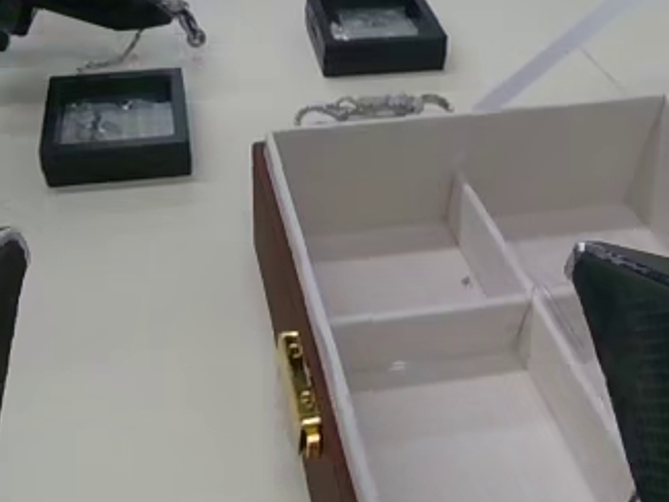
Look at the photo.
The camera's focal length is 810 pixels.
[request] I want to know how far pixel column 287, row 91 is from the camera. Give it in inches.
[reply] Somewhere near 17.1 in.
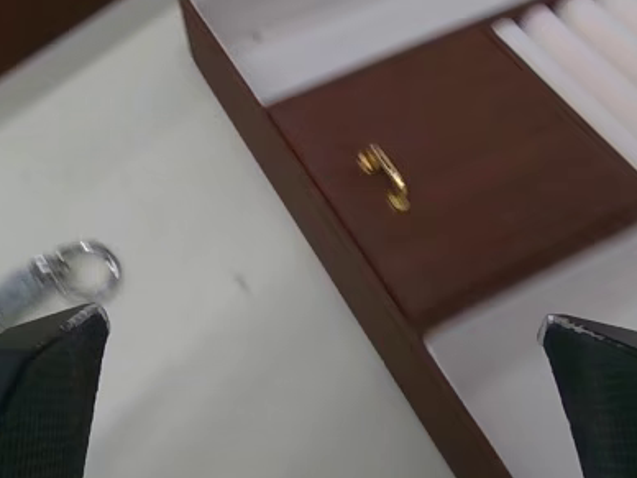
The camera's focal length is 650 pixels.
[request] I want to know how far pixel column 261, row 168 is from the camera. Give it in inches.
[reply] Somewhere near 8.5 in.
